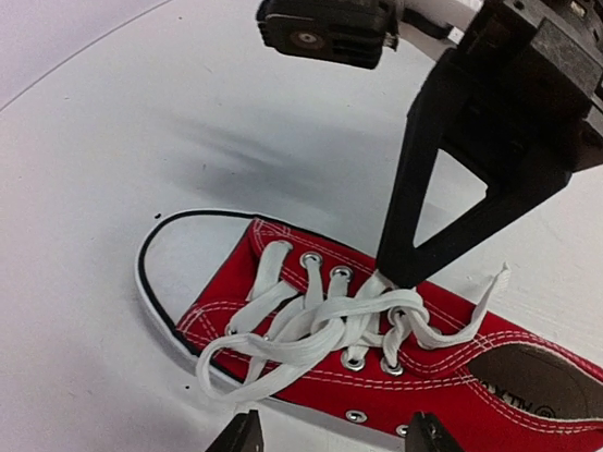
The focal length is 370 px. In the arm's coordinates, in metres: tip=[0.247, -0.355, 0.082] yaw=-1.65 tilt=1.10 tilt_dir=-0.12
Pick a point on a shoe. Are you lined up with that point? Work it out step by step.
Shoe: at (277, 306)
Going straight down, the gripper lands at: (327, 450)
Error right in the image ≈ -0.023 m
Error up in the image ≈ 0.053 m
Image right, in the arm's axes = (cos(yaw), sin(yaw)) = (cos(-1.65), sin(-1.65)) = (-0.079, -0.997)
Image up, in the arm's axes = (-sin(yaw), cos(yaw)) = (0.997, -0.079)
Move = error right × image right + error up × image up = -0.023 × (-0.079, -0.997) + 0.053 × (0.997, -0.079) = (0.055, 0.019) m
Target = tip + move = (0.247, -0.355) + (0.055, 0.019) = (0.302, -0.336) m
Length of the move = √(0.055² + 0.019²) = 0.058 m
Lined up (within 0.02 m)? 0.058 ≥ 0.02, so no
